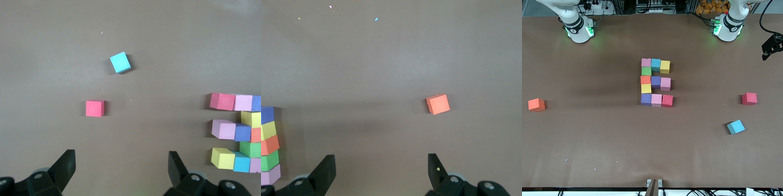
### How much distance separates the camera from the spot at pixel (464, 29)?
596mm

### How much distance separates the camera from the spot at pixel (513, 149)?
647mm

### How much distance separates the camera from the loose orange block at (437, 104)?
568mm

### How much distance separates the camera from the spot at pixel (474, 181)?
664mm

